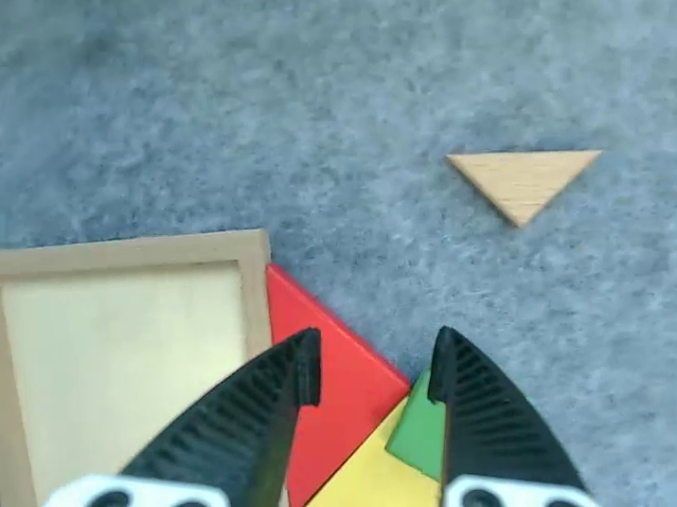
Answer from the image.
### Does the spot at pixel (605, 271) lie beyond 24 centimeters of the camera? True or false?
false

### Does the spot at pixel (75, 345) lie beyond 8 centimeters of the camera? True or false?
true

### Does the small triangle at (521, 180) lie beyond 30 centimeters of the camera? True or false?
false

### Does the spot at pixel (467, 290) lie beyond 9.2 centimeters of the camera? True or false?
true

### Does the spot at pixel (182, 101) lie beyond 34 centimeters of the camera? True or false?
false

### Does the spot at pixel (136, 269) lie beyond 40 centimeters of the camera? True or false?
false

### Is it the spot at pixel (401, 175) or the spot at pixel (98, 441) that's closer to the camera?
the spot at pixel (401, 175)

